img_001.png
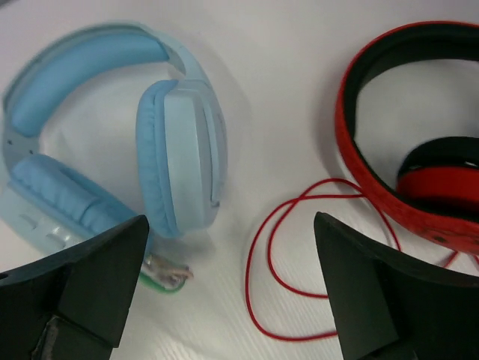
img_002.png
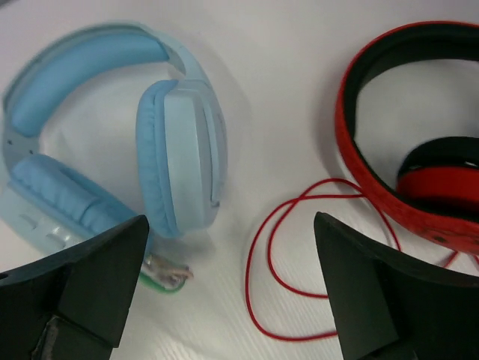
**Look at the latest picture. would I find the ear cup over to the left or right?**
left

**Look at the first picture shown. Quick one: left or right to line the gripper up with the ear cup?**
left

